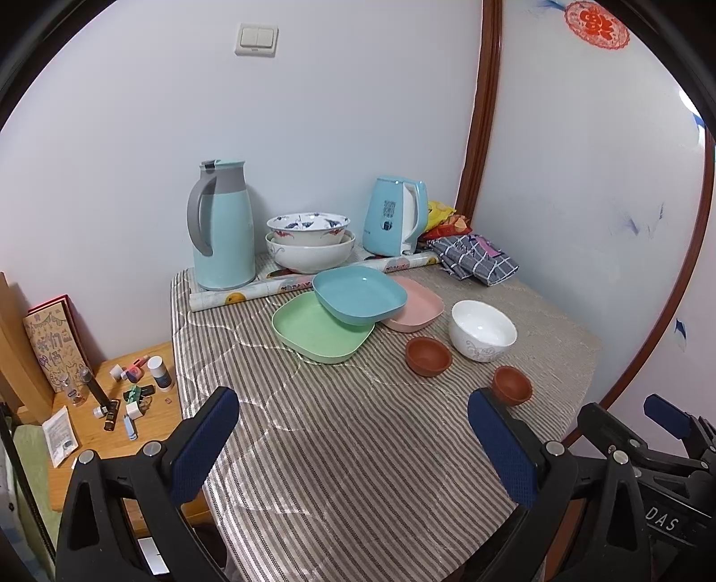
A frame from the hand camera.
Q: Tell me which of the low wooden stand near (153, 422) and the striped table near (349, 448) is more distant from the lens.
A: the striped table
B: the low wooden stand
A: B
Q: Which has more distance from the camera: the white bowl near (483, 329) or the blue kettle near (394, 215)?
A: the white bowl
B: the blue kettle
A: B
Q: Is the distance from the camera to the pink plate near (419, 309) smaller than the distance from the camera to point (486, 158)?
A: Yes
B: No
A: A
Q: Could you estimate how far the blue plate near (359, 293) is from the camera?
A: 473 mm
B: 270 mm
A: A
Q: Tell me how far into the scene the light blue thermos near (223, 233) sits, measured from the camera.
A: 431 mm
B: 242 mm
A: A
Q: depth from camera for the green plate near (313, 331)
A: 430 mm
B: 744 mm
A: A
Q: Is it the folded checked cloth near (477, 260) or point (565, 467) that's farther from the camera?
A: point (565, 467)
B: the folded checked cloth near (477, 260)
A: B
